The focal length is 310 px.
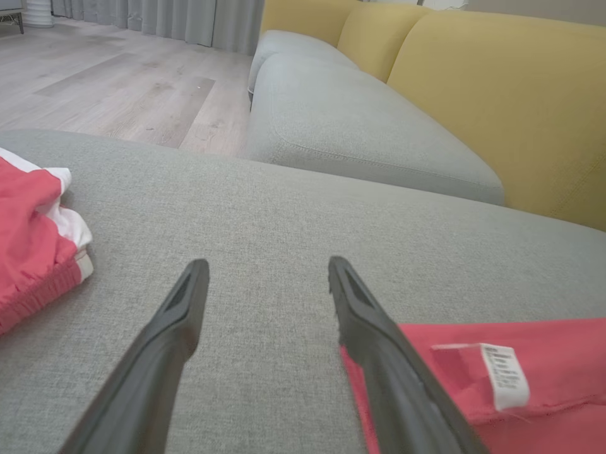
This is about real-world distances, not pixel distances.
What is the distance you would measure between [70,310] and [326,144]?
1.793 feet

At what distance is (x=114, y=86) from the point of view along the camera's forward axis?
159.3 cm

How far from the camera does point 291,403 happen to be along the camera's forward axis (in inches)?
6.36

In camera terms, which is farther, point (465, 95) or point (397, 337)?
point (465, 95)

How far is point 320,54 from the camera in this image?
169.0 centimetres

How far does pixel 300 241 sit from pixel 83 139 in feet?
1.004

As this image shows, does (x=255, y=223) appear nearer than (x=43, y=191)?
No

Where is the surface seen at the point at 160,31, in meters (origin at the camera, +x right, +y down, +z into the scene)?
(-1.474, -2.040, 3.094)

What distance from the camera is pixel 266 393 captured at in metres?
0.162

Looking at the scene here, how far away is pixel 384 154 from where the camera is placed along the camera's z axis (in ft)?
2.169

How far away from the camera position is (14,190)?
203mm

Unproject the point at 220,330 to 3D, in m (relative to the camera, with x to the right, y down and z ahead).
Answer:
(-0.050, 0.064, 0.182)

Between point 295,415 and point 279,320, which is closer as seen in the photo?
point 295,415

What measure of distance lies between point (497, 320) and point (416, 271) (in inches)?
2.74

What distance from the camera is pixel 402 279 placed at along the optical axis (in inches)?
10.42

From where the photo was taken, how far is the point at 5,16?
195.1cm

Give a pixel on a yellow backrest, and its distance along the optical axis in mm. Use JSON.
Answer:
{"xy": [526, 95], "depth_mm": 795}

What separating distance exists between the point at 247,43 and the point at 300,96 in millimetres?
3021
